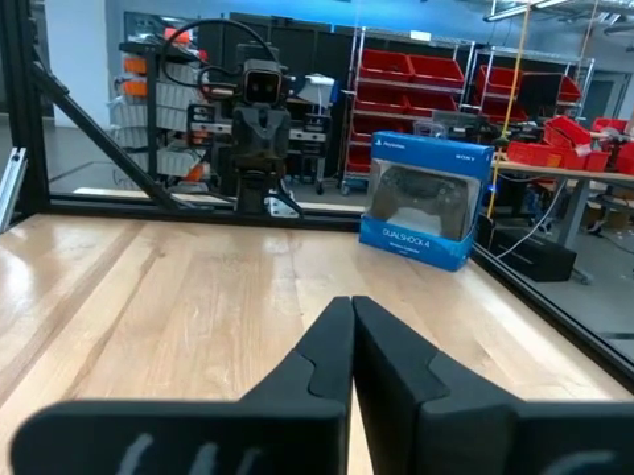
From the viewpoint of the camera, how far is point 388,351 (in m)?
0.074

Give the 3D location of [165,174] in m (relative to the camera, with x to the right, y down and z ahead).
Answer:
(-0.970, -0.402, 2.726)

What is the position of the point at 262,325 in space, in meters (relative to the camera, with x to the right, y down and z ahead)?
(-0.057, 0.091, 0.446)

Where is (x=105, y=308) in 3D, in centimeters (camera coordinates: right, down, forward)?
(-22.3, 7.4, 44.3)

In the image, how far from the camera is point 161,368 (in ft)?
1.187

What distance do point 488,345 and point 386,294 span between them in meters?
0.134

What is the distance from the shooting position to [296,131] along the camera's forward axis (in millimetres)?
563

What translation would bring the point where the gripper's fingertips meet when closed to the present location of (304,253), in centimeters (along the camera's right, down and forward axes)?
(-2.7, 0.6, 53.4)

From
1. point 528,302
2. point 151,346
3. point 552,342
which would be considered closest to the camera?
point 151,346

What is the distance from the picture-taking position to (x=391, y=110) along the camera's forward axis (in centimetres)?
377.7

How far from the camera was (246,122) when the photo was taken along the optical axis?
508mm

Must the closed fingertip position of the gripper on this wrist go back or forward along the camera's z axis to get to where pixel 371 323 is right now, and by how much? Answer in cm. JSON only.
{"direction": "back", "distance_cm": 2.2}

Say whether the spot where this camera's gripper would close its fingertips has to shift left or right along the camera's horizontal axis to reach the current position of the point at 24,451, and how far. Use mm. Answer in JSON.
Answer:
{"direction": "left", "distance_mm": 33}

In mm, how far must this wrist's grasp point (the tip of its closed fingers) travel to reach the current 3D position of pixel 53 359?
348

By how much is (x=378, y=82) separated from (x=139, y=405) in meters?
3.930

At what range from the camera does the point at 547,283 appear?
2.702 meters

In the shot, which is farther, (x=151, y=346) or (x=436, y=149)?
(x=436, y=149)

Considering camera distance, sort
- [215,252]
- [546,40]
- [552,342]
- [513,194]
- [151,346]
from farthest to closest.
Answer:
[546,40]
[513,194]
[215,252]
[552,342]
[151,346]

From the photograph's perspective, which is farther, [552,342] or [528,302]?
[528,302]

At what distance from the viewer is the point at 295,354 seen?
0.073 meters

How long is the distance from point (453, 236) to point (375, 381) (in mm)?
593

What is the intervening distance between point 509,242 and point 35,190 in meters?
2.881

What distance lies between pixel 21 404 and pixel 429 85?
3836 mm

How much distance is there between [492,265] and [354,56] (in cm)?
347.3

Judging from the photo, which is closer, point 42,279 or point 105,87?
point 42,279

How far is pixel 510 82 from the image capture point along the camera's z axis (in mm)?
3624

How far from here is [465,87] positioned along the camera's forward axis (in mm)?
3712
